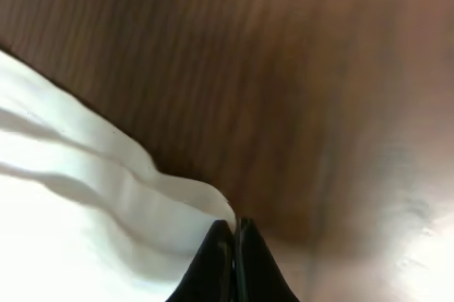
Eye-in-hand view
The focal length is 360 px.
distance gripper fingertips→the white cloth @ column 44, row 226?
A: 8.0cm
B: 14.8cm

A

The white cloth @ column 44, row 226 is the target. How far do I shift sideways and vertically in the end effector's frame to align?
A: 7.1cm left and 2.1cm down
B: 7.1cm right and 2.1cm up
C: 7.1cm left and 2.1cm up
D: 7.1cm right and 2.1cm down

A

